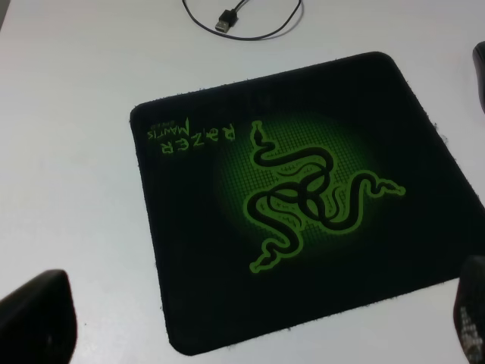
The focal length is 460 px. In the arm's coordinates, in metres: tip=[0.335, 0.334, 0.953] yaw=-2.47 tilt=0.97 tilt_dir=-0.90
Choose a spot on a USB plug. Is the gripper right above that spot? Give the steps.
USB plug: pixel (227, 20)
Spot straight below the gripper: below the image
Error right in the image: about -0.020 m
Error up in the image: about 0.389 m
Image right, in the arm's axes = (cos(yaw), sin(yaw)) = (cos(-2.47), sin(-2.47)) = (-0.783, -0.622)
Image up, in the arm's axes = (-sin(yaw), cos(yaw)) = (0.622, -0.783)
Move = error right * image right + error up * image up = -0.020 * (-0.783, -0.622) + 0.389 * (0.622, -0.783) = (0.258, -0.292) m
Target = tip + move = (0.335, 0.334) + (0.258, -0.292) = (0.593, 0.042) m
Distance to move = sqrt(0.258^2 + (-0.292)^2) = 0.390 m
Lined up (within 0.02 m)? 0.390 >= 0.02, so no
